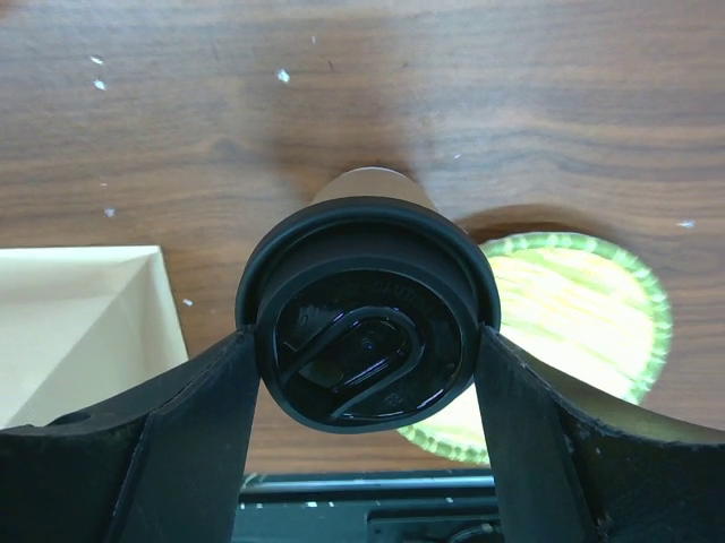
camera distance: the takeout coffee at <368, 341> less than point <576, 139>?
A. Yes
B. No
A.
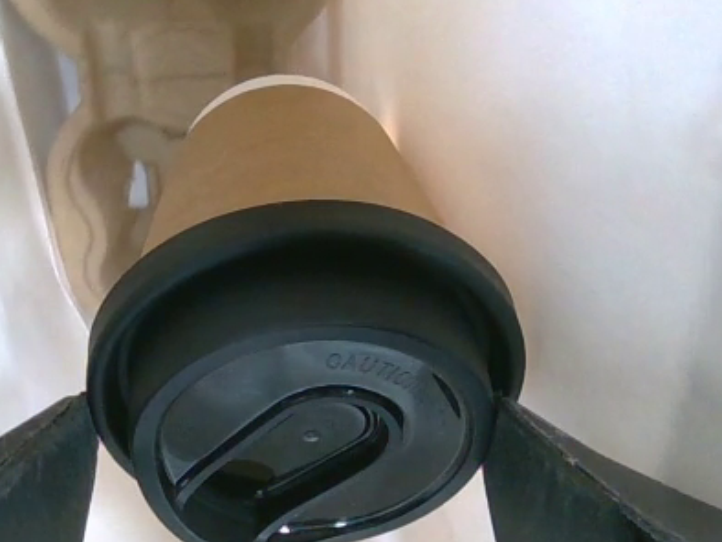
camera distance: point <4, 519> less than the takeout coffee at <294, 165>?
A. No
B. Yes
B.
